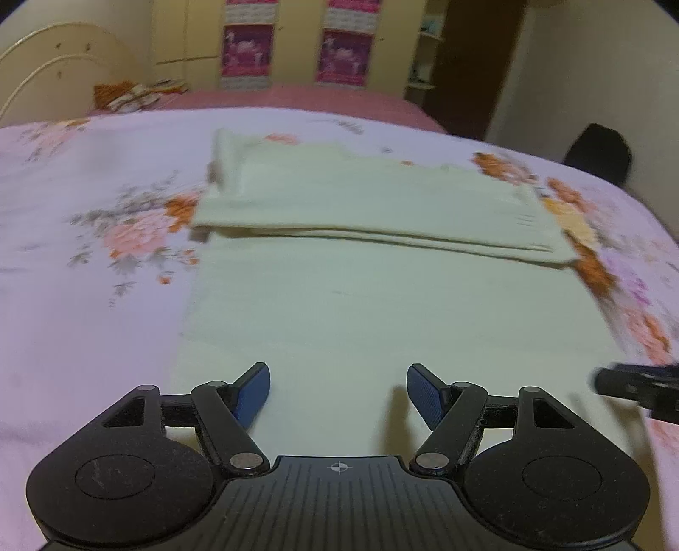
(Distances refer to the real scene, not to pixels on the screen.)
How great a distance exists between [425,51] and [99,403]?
10.915 feet

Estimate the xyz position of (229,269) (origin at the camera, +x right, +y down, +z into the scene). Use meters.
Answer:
(-0.077, -0.018, 0.214)

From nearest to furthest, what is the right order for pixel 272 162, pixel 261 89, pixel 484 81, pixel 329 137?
pixel 272 162
pixel 329 137
pixel 261 89
pixel 484 81

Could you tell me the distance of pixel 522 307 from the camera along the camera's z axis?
228 mm

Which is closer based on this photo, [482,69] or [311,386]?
[311,386]

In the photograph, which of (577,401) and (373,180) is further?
(373,180)

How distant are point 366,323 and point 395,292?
1.41 inches

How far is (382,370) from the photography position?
17.8 cm

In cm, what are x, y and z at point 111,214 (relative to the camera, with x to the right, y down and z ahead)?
(-22.5, -8.0, 24.7)

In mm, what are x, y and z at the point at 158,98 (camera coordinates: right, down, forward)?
(-1134, -1236, 1466)

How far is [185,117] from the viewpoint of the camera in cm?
42.3

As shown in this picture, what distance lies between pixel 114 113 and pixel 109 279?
5.692 feet

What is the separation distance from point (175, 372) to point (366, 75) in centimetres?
267.3

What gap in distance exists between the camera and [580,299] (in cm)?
25.2

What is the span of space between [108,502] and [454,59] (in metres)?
3.498

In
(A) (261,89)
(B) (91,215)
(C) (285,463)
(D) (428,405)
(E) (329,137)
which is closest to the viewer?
(C) (285,463)

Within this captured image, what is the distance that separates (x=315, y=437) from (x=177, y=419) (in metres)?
0.079

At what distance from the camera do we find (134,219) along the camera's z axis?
0.246 meters

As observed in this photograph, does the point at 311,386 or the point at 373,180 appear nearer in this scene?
the point at 311,386

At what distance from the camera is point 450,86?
257.1cm

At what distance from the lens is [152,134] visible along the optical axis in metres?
0.370

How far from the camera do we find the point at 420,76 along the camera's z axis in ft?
8.099

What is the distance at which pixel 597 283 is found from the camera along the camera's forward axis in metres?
0.287
